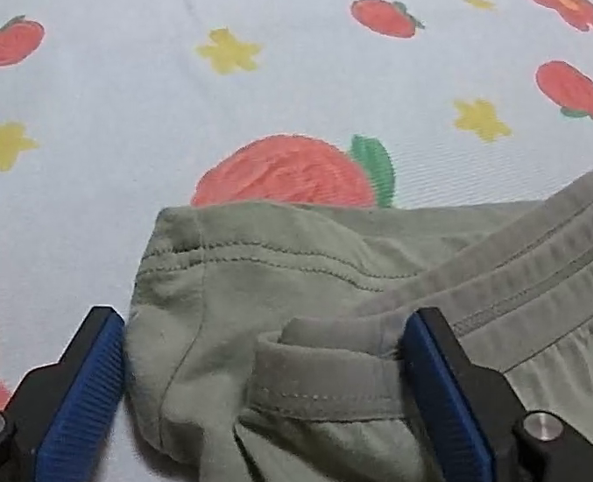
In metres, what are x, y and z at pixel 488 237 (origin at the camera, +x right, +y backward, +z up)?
(0.054, -0.146, 0.000)

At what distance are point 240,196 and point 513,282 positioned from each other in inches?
3.31

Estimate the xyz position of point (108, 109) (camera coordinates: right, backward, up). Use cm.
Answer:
(-6.5, -17.5, 4.5)

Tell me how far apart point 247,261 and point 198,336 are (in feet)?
0.07

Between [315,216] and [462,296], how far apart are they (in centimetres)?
4.1

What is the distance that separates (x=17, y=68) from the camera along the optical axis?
179mm

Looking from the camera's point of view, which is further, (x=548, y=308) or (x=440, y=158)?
(x=440, y=158)

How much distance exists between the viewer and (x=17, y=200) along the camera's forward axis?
146 mm

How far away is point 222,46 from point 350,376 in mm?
153

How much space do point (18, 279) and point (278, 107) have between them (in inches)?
4.30

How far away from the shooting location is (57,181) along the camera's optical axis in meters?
0.15

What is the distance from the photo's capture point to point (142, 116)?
0.18 meters

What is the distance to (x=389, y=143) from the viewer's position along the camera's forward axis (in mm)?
193

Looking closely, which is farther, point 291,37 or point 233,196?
point 291,37

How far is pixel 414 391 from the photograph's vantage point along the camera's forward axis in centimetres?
10.2

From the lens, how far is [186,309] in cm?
11.2

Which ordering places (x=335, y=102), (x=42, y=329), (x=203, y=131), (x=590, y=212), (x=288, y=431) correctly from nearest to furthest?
(x=288, y=431)
(x=42, y=329)
(x=590, y=212)
(x=203, y=131)
(x=335, y=102)

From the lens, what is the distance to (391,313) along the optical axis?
0.12 metres

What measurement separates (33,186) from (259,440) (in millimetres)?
103

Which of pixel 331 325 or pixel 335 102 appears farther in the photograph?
pixel 335 102

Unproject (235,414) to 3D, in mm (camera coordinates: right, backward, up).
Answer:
(-12, -106, -35)

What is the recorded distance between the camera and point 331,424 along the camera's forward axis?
3.96 inches

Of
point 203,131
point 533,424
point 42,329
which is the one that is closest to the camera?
point 533,424
